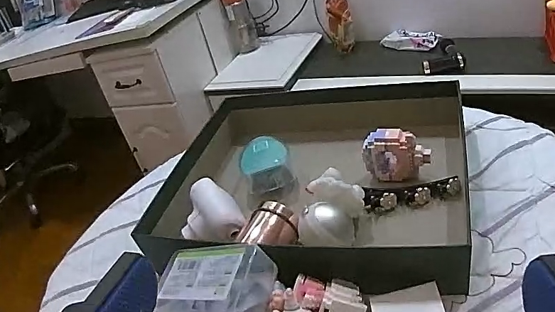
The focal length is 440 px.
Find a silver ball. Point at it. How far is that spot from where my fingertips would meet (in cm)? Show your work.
Where the fingertips would meet: at (339, 255), depth ≈ 12.9 cm
Silver ball: at (322, 226), depth ≈ 33.5 cm
Ahead = object depth − fingertip depth = 33.5 − 12.9 = 20.6 cm
Right of the fingertips ≈ -1.1 cm
Down from the fingertips ≈ 3.4 cm
Distance = √(ahead² + right² + down²) = √(20.6² + (-1.1)² + 3.4²) = 20.9 cm
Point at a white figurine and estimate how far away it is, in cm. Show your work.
Pixel: (330, 187)
Edge pixels: (317, 178), (362, 212)
Size in pixels = √((362 − 317)² + (212 − 178)²) = 56 px
Real size ≈ 4.7 cm
Depth = focal length × real size / size in pixels = 440 × 4.7 / 56 = 36.9 cm
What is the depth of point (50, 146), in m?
1.825
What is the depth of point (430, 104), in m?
0.473
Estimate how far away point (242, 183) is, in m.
0.465
